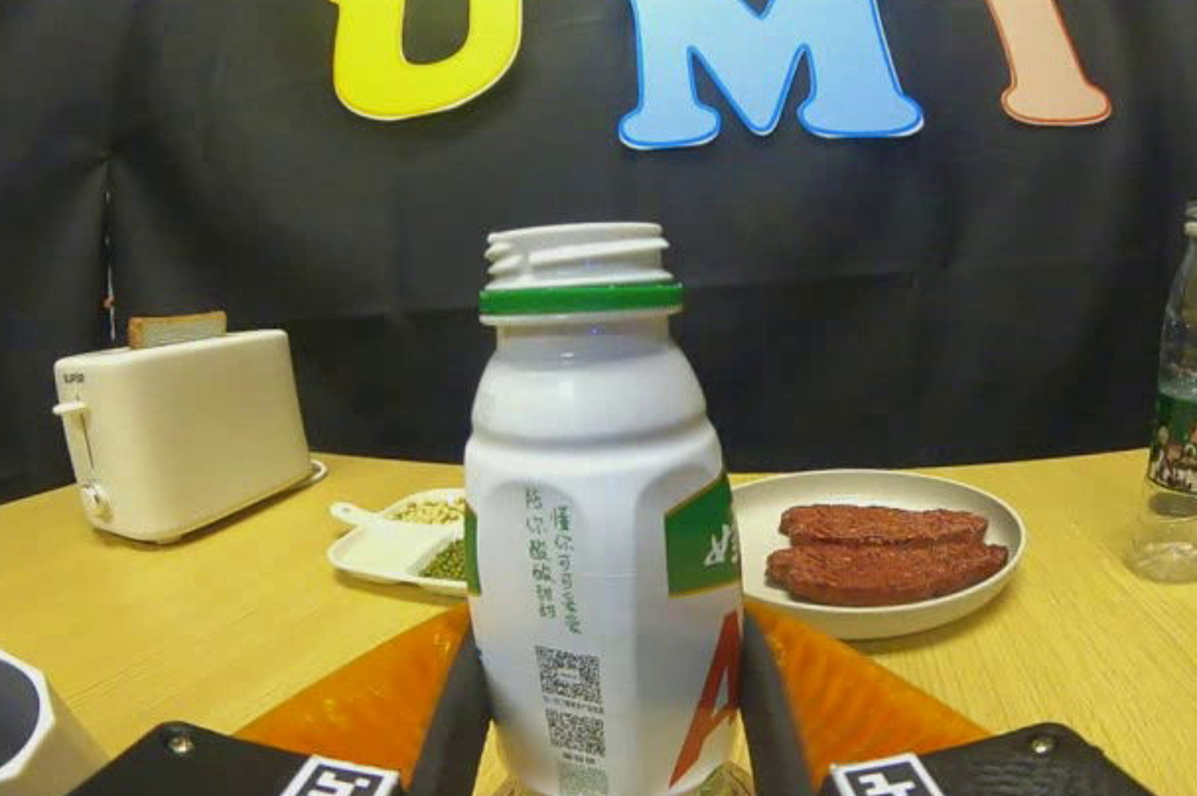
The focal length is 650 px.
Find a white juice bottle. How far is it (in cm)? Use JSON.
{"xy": [600, 525], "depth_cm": 9.8}
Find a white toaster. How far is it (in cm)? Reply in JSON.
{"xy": [180, 410], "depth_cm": 42.0}
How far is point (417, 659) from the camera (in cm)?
11.2
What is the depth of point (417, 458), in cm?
72.5
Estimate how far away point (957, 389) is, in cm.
61.4
